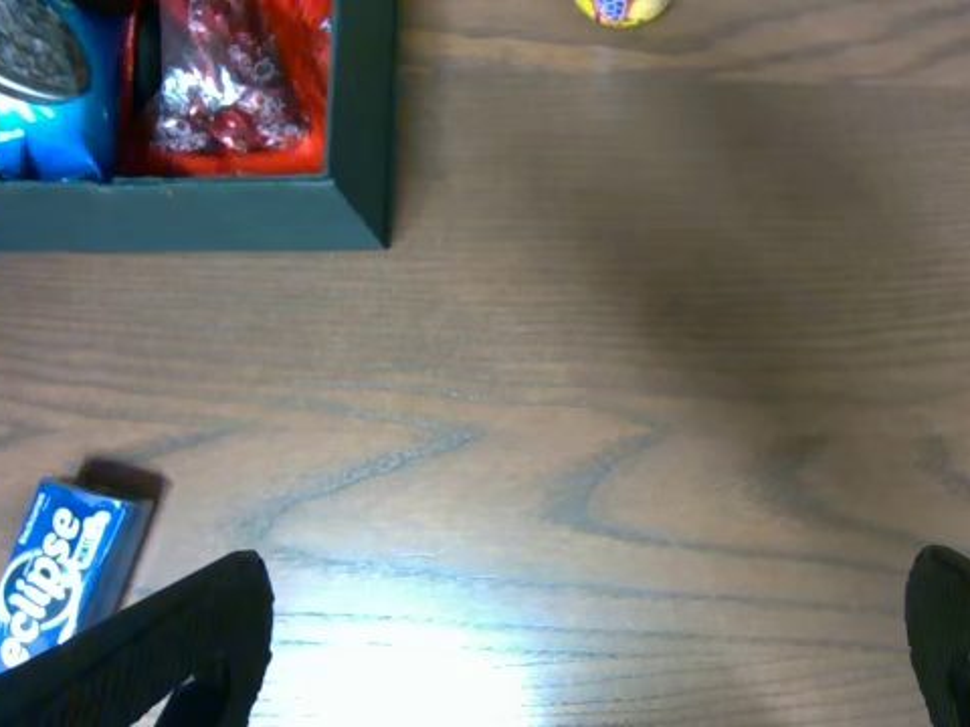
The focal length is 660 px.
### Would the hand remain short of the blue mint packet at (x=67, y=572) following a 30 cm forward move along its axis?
no

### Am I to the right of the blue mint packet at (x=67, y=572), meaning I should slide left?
yes

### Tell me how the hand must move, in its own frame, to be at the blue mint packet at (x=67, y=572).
left by 20.4 cm, down by 11.3 cm, forward by 12.6 cm

